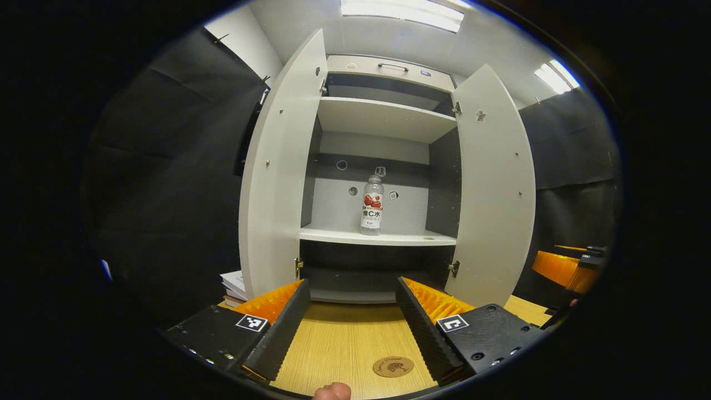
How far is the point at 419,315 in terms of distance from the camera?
85 millimetres

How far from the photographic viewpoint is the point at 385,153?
68.4 centimetres

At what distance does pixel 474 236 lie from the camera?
373 mm

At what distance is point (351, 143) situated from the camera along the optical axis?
0.679 meters

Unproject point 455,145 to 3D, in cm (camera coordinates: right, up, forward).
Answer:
(33.0, 21.1, 48.3)

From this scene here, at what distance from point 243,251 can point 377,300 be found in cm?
41.1

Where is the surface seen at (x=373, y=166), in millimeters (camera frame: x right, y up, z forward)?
(76, 160, 682)

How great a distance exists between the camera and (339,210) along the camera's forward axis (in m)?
0.677

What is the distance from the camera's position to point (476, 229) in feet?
1.216

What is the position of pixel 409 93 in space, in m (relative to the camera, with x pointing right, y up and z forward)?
(0.204, 0.457, 0.515)

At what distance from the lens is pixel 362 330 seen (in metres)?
0.431

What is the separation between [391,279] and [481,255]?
13.70 inches

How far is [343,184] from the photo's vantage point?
2.221 feet

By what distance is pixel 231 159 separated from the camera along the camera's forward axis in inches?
29.60

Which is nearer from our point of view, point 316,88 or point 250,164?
point 250,164

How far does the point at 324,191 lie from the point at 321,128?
0.287 metres

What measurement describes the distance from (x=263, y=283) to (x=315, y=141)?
0.506 metres

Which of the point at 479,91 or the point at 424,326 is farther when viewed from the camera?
the point at 479,91

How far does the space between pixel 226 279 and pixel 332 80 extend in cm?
83.2

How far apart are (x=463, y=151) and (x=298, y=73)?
483mm

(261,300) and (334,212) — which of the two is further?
(334,212)

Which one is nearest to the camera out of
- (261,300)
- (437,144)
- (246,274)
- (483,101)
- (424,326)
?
(424,326)

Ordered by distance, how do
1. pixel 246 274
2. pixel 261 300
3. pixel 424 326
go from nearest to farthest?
pixel 424 326, pixel 261 300, pixel 246 274
